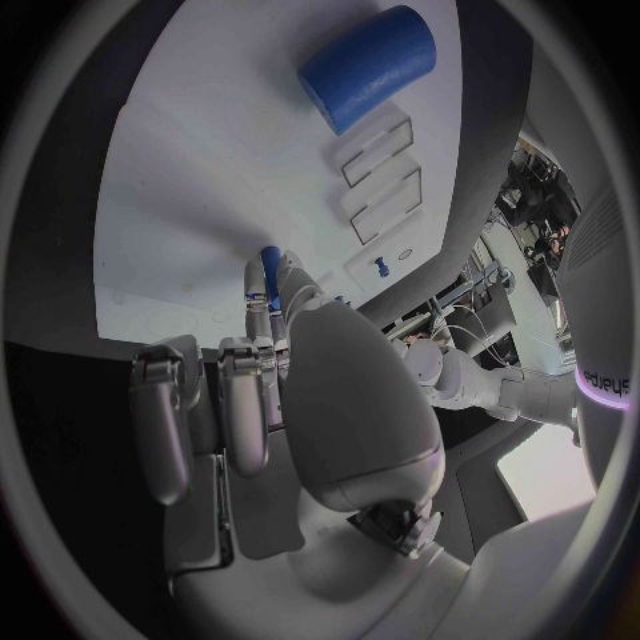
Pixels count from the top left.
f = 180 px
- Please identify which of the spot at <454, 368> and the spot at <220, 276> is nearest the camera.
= spot at <220, 276>
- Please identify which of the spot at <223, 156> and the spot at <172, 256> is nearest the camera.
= spot at <223, 156>
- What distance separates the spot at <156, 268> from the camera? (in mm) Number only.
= 110
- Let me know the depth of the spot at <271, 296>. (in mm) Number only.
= 133
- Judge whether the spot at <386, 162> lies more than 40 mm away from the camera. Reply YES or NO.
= YES
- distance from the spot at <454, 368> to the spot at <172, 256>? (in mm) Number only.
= 467
